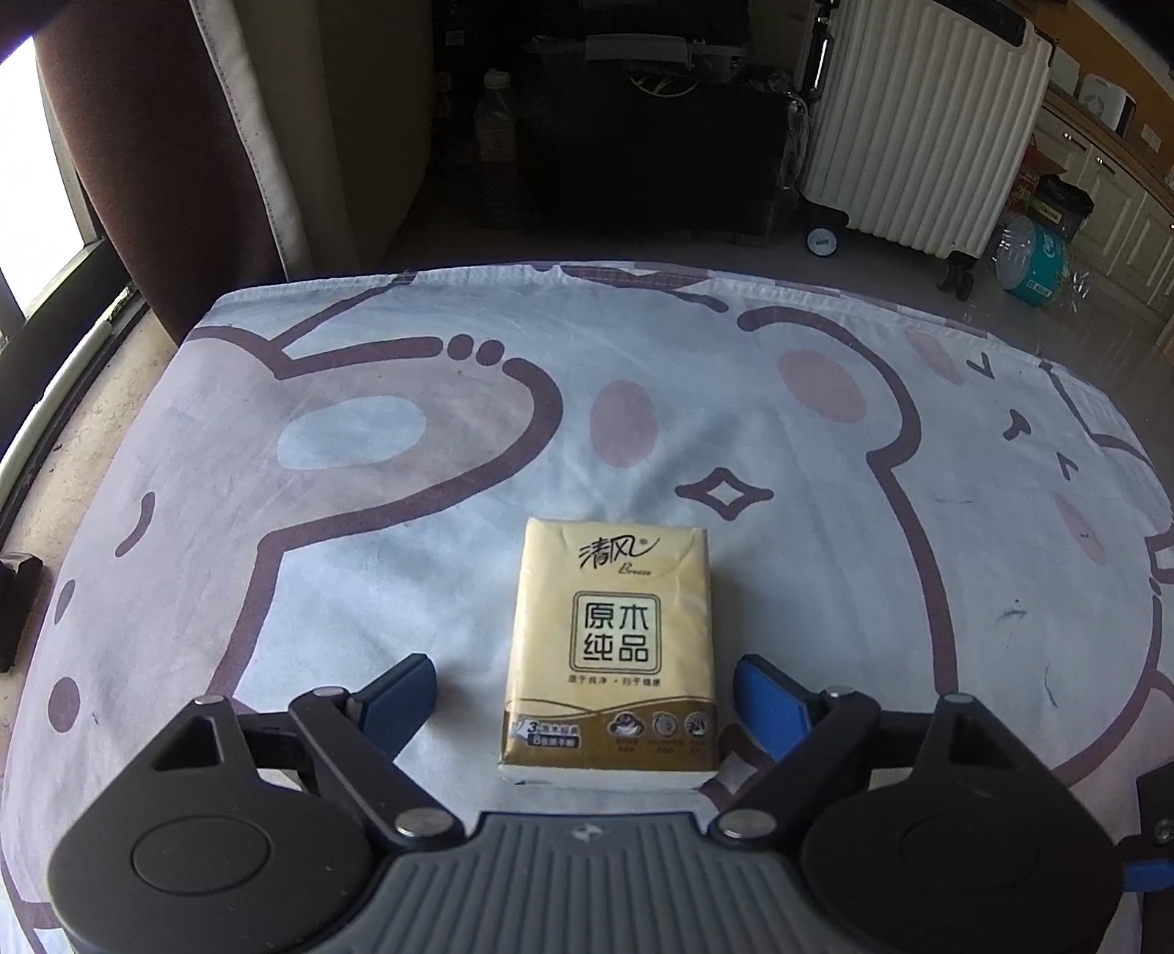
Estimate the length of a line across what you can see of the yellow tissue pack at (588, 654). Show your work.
True size ≈ 5.2 cm
Opposite edges: (511, 650), (712, 662)
Apparent size = √((712 - 511)² + (662 - 650)²) = 201 px
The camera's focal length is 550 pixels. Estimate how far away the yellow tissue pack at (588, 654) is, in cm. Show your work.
Distance = focal length · true size / apparent size = 550 · 5.2 / 201 = 14.2 cm
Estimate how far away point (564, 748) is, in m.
0.122
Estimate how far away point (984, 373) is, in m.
0.264
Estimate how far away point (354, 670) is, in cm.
15.5
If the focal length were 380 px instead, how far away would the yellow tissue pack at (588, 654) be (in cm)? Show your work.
Distance = focal length · true size / apparent size = 380 · 5.2 / 201 = 9.8 cm
